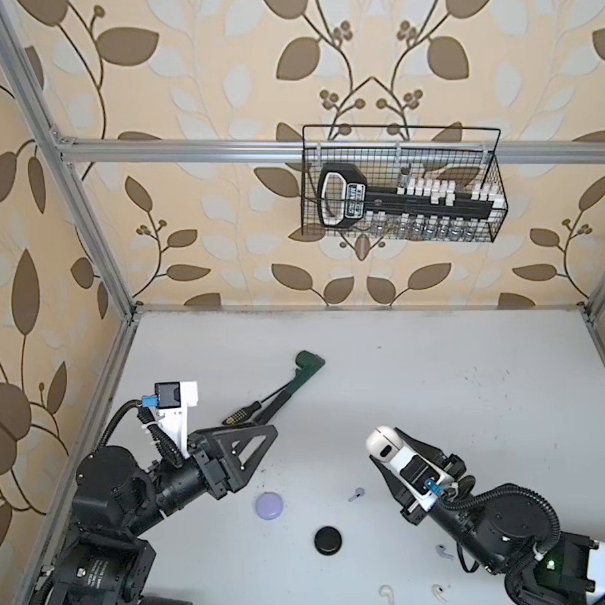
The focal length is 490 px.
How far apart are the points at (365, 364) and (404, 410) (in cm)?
14.4
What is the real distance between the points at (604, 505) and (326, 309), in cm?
74.5
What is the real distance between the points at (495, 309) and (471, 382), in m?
0.26
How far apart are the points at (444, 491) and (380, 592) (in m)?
0.37
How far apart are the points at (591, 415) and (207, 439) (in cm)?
82.6
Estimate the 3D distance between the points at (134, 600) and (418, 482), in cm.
32.2
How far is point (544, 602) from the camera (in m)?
0.53
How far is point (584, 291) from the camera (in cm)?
122.5
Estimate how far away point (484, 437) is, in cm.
99.2
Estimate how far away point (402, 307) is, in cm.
125.5
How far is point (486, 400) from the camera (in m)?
1.06
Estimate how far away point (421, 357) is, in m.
1.15
